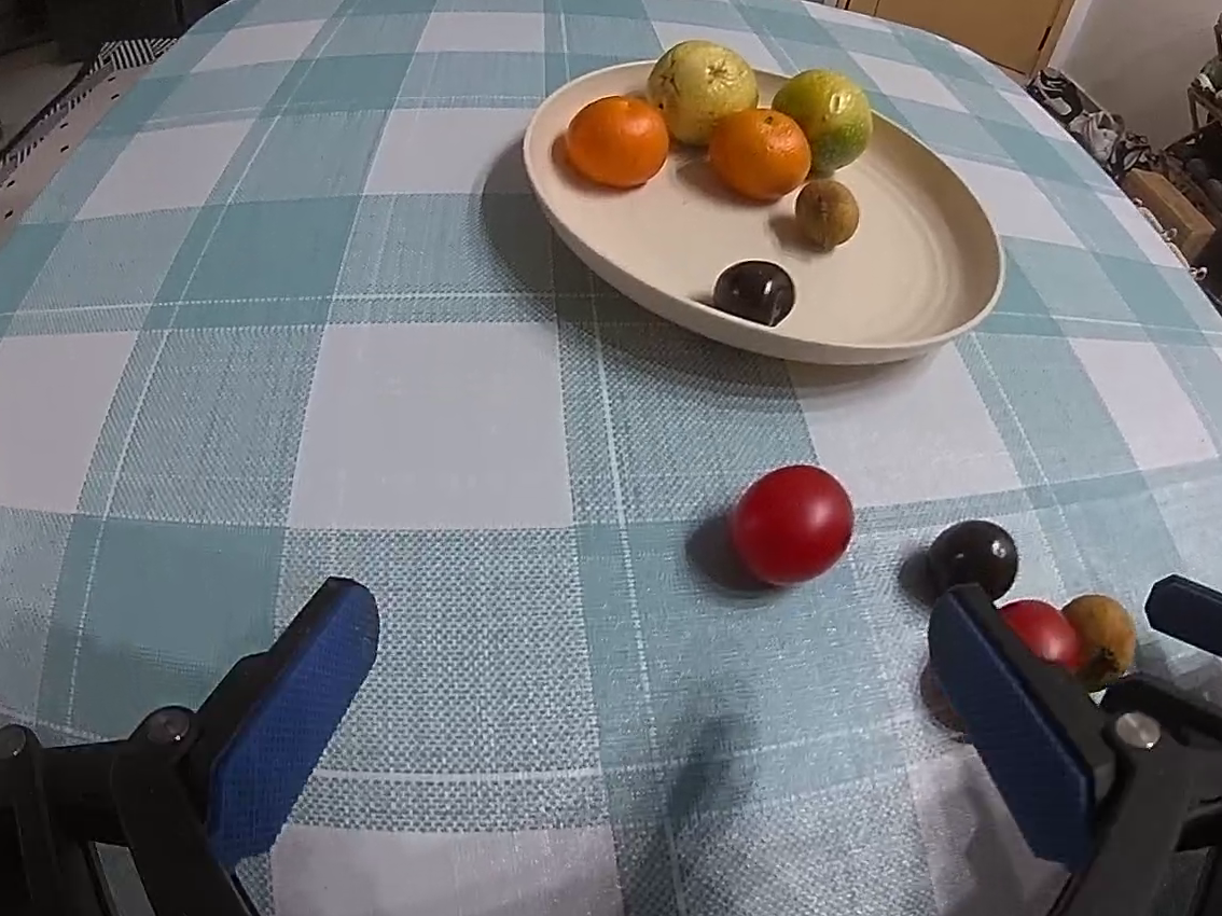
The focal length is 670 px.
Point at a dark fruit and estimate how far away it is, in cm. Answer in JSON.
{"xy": [754, 290], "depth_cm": 20.4}
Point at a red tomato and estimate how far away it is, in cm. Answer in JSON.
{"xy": [792, 524], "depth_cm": 15.2}
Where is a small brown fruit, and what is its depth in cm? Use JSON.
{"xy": [828, 214], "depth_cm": 24.2}
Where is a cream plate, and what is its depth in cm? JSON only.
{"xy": [930, 279], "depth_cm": 25.8}
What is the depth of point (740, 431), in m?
0.198
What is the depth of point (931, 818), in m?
0.130
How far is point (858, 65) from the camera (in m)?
0.428
